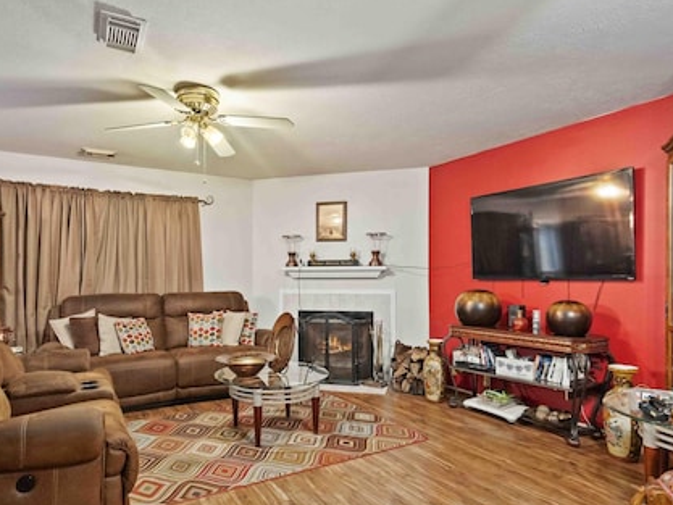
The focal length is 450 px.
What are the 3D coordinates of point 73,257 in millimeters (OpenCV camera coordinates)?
(-2732, 54, 4412)

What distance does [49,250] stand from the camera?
169 inches

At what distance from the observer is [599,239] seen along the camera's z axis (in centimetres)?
356

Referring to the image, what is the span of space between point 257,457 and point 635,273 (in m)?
2.94

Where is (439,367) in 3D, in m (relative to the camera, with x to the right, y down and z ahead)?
(0.97, 1.11, 4.32)

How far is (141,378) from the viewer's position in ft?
12.4

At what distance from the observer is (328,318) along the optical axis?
17.1ft

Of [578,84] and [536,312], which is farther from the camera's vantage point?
[536,312]

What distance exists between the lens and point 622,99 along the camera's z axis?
10.8ft

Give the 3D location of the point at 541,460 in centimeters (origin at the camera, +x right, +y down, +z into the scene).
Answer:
(132, 136, 296)

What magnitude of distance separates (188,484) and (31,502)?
898 millimetres

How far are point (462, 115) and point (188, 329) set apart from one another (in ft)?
10.8

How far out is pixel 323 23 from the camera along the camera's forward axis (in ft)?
7.11

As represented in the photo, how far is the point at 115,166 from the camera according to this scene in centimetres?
480

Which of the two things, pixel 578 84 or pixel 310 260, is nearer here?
pixel 578 84

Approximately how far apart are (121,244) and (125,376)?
1.61 m

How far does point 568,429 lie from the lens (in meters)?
3.49

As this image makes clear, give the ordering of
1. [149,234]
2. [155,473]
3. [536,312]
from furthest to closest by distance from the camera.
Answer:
1. [149,234]
2. [536,312]
3. [155,473]

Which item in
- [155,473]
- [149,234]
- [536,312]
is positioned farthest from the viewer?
[149,234]

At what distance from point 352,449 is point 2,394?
2161mm

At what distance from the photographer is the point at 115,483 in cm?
191

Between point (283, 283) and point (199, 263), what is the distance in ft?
3.42
